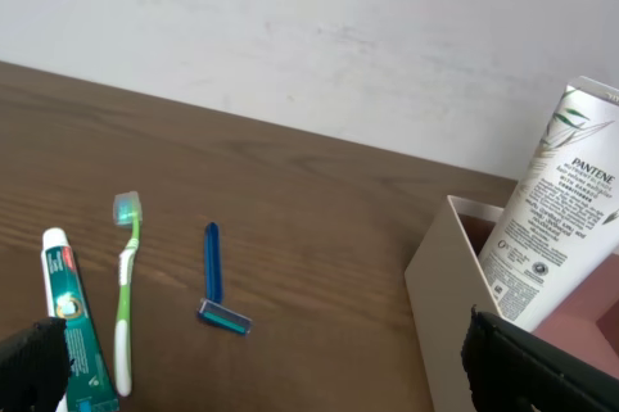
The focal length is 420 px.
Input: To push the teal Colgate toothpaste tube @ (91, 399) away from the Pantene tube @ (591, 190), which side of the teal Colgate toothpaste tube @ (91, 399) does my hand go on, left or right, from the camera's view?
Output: right
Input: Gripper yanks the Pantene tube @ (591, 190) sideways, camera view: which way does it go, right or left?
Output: left
